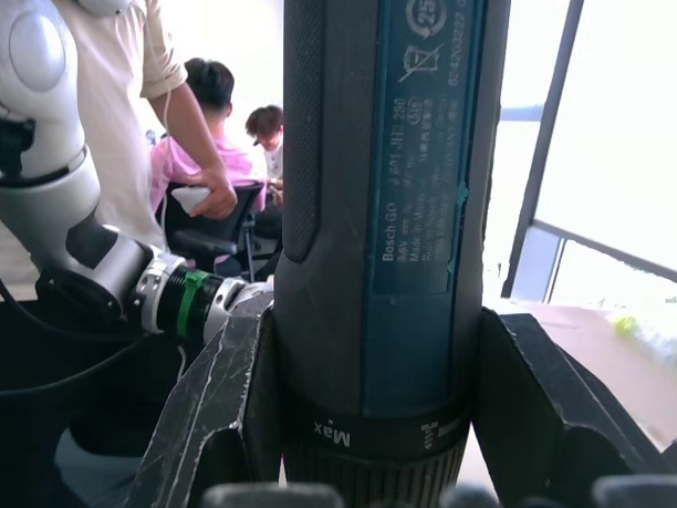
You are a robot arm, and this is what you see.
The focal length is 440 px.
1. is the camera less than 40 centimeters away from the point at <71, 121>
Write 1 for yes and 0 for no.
1
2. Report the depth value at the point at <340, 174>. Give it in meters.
approx. 0.064 meters
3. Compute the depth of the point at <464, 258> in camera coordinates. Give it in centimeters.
approx. 6.9 centimeters
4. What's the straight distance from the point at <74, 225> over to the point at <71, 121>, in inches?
approx. 2.9 inches
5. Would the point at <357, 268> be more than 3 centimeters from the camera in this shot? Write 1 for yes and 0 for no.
1
